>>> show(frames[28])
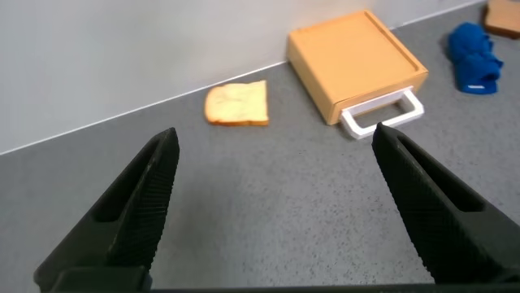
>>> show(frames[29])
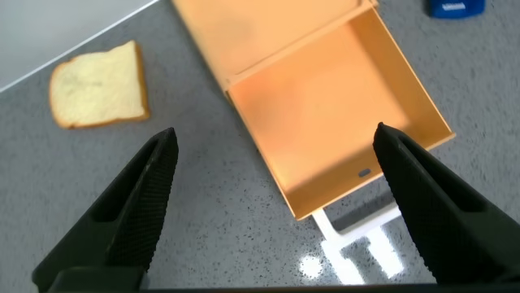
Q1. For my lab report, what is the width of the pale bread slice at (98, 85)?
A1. about 137 millimeters

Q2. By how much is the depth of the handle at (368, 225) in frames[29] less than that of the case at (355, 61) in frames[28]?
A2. 210 millimeters

